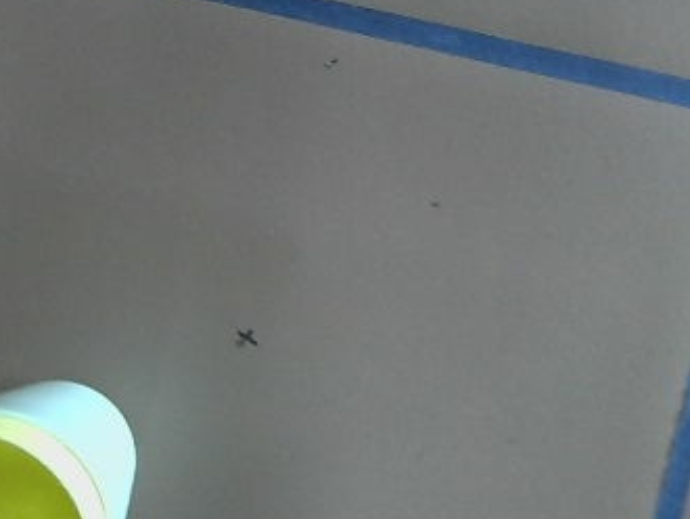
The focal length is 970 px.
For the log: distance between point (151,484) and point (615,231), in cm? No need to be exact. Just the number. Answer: 20
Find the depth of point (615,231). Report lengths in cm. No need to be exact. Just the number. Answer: 36
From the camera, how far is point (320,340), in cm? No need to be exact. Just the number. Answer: 36
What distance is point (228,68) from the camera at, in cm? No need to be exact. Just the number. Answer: 35
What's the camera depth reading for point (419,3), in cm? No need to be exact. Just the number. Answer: 35
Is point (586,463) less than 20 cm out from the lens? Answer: no
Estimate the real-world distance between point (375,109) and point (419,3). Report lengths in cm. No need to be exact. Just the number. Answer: 4
